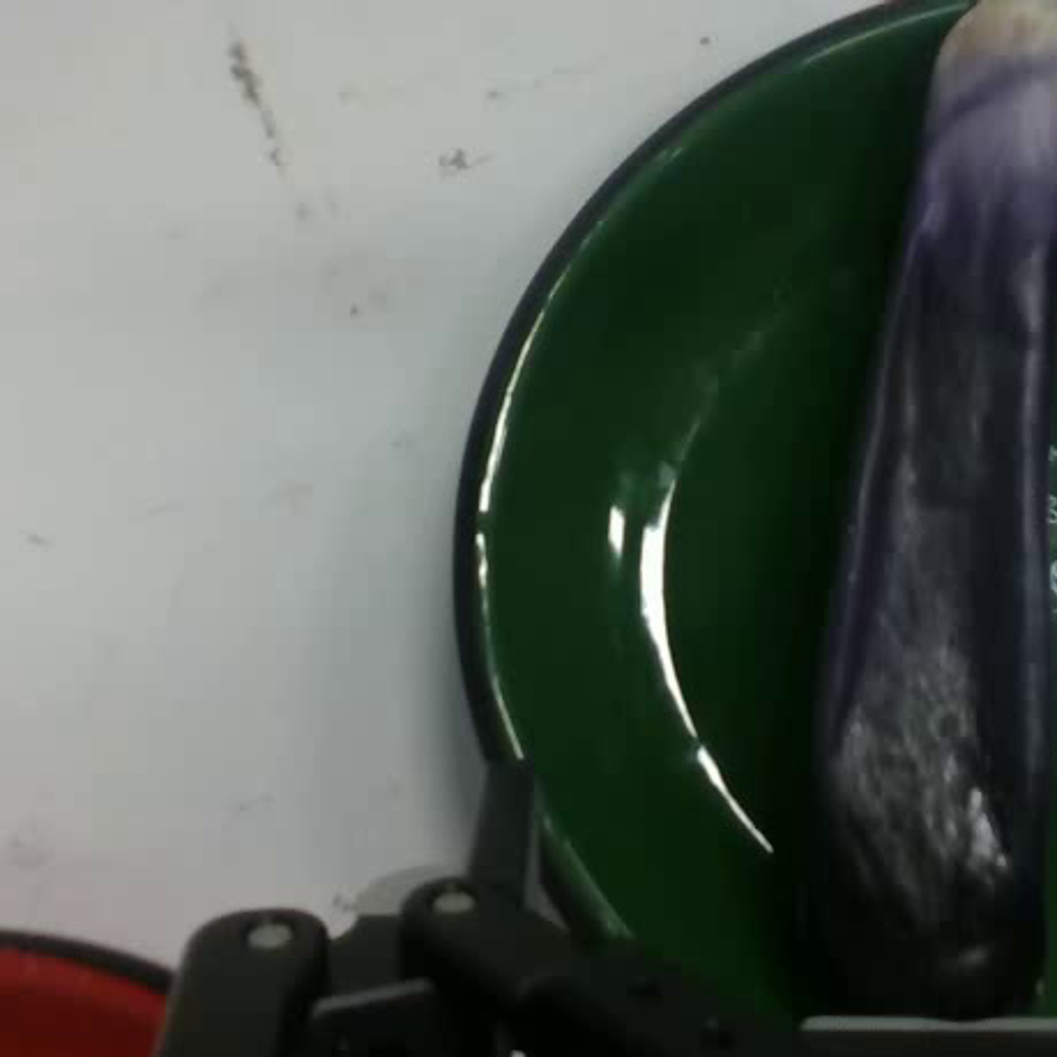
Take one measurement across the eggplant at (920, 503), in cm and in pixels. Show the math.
Real size ~ 3.2 cm
Edge pixels: (853, 500), (1046, 511)
Size in pixels = sqrt((1046 - 853)**2 + (511 - 500)**2) = 193 px
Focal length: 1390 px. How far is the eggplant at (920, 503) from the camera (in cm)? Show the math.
Depth = focal length * real size / size in pixels = 1390 * 3.2 / 193 = 23.0 cm
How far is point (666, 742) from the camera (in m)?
0.26
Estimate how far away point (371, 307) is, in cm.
30.2
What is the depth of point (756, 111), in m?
0.26
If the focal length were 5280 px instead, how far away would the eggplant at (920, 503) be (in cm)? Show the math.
Depth = focal length * real size / size in pixels = 5280 * 3.2 / 193 = 87.5 cm
